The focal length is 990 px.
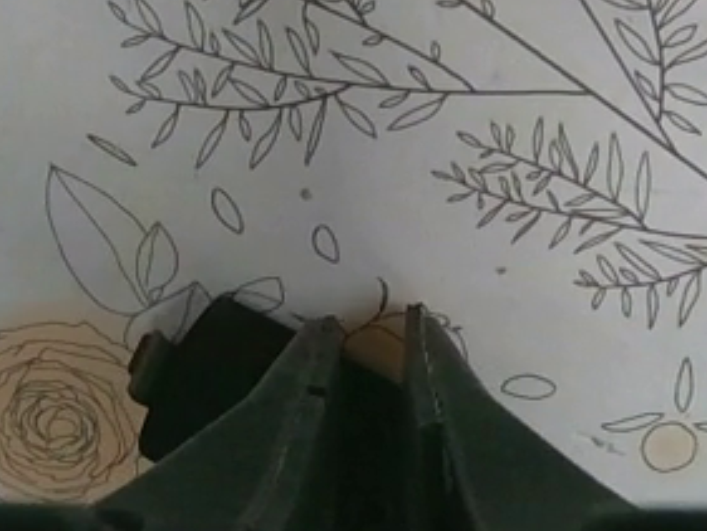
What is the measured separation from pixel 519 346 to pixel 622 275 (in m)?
0.019

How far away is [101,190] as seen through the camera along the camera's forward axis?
14.7cm

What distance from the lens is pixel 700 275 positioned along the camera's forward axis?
14.8cm

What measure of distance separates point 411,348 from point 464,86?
3.7 cm

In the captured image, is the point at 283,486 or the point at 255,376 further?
the point at 255,376

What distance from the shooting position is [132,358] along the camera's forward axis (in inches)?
6.20

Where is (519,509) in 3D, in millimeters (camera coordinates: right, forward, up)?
(13, 79, -19)

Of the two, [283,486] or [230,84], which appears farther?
[230,84]

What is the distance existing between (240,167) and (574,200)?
0.049m

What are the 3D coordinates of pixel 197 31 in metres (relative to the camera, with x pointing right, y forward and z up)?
(-0.022, 0.137, 0.033)

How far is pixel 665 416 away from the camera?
0.158m

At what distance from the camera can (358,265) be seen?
150 mm

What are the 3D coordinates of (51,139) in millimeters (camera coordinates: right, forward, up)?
(-44, 144, 18)

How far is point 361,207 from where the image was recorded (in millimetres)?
146

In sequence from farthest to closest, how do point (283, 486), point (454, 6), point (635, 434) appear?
point (635, 434), point (454, 6), point (283, 486)

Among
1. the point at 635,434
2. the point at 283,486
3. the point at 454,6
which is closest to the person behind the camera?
the point at 283,486

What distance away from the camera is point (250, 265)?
0.494 ft

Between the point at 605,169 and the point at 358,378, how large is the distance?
0.049 metres

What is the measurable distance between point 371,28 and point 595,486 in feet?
0.244

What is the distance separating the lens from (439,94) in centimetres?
13.9

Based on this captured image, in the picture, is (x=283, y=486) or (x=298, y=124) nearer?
(x=283, y=486)

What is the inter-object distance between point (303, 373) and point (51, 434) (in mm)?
65

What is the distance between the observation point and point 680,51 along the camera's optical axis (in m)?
0.135
